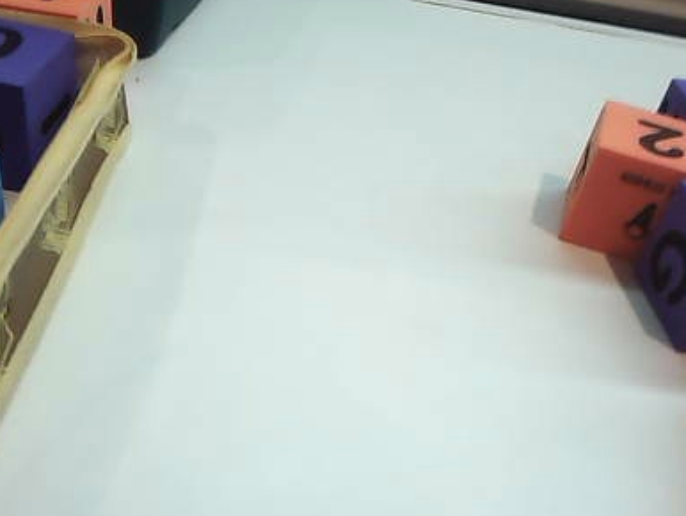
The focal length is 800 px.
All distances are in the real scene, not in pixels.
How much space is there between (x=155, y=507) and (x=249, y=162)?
195mm

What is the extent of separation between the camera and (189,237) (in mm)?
334

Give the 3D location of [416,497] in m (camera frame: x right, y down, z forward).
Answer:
(0.023, 0.074, 0.252)

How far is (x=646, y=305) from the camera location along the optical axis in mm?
352

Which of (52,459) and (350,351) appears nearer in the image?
(52,459)

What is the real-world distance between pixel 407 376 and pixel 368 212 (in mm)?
102

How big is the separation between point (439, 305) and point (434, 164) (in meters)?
0.11

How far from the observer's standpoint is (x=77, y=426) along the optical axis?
25.1 cm

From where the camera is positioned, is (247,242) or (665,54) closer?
(247,242)

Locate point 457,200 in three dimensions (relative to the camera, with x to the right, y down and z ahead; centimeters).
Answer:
(5.6, -2.8, 39.3)

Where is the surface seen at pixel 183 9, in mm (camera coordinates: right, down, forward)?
(-96, -150, 487)

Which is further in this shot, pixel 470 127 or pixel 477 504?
pixel 470 127

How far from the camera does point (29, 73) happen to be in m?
0.31

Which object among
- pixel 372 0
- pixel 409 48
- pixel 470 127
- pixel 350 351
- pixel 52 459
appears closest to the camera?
pixel 52 459

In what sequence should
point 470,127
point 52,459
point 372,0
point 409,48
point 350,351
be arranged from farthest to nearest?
1. point 372,0
2. point 409,48
3. point 470,127
4. point 350,351
5. point 52,459

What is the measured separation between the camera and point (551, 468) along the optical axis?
0.27m

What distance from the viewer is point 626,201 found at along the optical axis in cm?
36.0

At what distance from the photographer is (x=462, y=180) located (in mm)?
409

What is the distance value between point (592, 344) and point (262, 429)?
0.468ft

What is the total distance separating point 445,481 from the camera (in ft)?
0.85

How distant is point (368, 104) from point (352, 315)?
18.2 centimetres

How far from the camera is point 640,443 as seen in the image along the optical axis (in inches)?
11.31

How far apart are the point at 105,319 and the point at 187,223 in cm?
6.7
